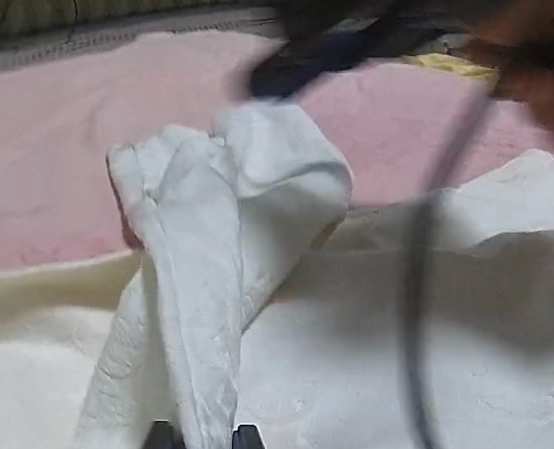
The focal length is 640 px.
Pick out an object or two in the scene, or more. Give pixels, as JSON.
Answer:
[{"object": "black cable", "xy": [416, 313]}, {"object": "fabric", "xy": [215, 245]}]

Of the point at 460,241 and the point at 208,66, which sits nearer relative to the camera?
the point at 460,241

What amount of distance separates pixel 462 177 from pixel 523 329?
0.17 m

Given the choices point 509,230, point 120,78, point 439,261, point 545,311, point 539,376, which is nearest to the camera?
point 539,376

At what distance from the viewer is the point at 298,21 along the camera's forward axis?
268 mm

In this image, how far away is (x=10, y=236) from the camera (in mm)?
301

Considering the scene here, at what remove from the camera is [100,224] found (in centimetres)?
31.3

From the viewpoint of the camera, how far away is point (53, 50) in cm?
125.7

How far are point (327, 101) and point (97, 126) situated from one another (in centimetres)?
19.7

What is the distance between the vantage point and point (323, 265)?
10.06 inches

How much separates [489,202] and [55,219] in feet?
0.77

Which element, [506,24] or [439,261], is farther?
[439,261]

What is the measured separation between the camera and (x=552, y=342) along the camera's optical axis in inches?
8.76

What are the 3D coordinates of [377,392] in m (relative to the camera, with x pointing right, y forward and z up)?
(0.034, 0.202, -0.055)

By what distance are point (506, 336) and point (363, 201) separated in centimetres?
13.5

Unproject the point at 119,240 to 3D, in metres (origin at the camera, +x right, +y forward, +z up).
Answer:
(-0.075, 0.297, -0.007)

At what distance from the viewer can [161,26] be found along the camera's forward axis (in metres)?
1.57

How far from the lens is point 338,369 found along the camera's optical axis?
0.21 meters
